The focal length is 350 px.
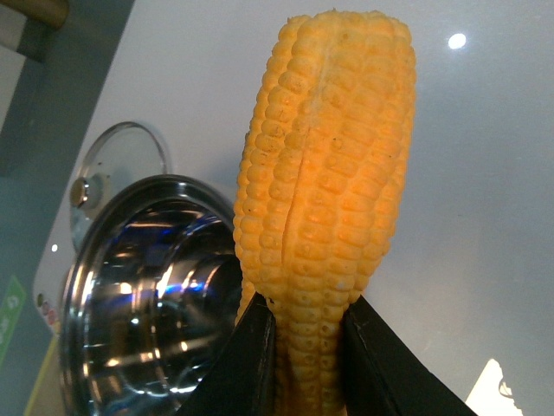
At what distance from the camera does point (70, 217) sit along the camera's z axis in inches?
23.03

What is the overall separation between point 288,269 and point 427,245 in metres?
0.245

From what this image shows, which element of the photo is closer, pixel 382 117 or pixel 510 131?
pixel 382 117

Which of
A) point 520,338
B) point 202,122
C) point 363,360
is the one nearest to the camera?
point 363,360

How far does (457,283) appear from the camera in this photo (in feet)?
0.896

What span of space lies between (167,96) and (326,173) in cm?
48.2

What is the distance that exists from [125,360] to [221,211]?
0.712 ft

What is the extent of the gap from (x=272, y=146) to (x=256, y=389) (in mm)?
52

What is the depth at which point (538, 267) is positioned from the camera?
0.248 metres

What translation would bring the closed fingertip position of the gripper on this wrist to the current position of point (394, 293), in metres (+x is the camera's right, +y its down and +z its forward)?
(0.093, 0.048, 0.197)

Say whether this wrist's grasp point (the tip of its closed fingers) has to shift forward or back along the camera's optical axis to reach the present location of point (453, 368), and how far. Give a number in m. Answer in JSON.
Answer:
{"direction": "forward", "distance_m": 0.165}

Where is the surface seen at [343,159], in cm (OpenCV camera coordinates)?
(1.5, -1.2, 7.7)

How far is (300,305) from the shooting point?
78mm

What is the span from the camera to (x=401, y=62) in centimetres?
8.1

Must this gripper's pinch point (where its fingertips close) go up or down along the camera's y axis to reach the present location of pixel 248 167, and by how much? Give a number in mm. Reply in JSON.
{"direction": "up", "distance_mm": 34}

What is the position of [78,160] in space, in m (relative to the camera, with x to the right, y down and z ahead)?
(-0.358, -0.093, 0.617)

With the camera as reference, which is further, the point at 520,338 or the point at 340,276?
the point at 520,338

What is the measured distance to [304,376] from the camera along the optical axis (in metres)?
0.080

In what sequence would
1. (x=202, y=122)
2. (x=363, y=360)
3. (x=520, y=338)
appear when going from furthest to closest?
1. (x=202, y=122)
2. (x=520, y=338)
3. (x=363, y=360)

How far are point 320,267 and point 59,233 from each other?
0.672 meters

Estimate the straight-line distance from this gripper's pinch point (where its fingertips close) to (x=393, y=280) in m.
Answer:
0.223

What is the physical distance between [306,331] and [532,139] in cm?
27.5

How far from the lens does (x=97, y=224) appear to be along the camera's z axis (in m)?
0.318

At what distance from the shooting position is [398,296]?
11.61 inches

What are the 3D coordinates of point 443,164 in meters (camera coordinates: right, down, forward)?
(0.142, -0.041, 0.292)

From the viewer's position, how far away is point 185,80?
0.484 metres

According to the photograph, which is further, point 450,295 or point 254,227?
point 450,295
